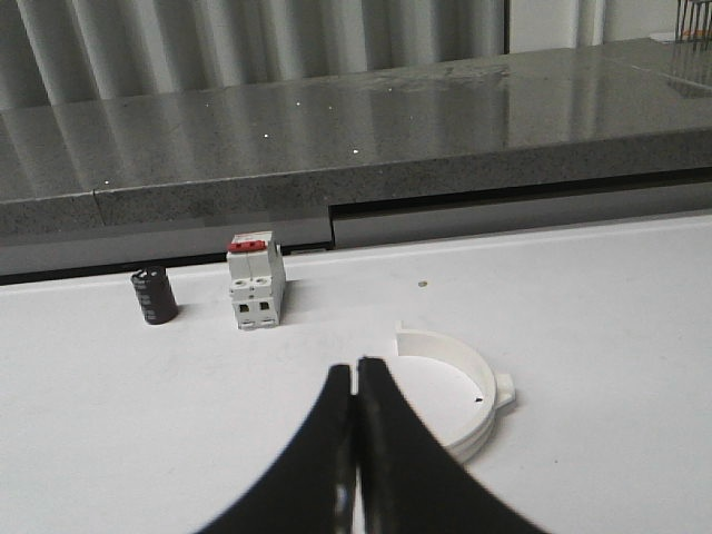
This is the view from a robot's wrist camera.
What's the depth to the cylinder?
Around 486 mm
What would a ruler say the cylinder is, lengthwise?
Around 51 mm
